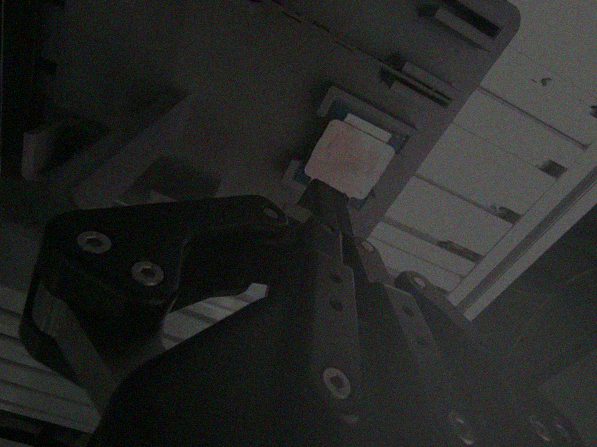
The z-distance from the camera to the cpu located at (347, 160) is 215 millimetres.
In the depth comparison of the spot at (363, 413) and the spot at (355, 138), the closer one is the spot at (363, 413).
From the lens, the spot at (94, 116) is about 223 millimetres away.
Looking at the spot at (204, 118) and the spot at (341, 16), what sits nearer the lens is the spot at (341, 16).
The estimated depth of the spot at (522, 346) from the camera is 1476 millimetres.
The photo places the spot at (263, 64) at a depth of 203 millimetres.
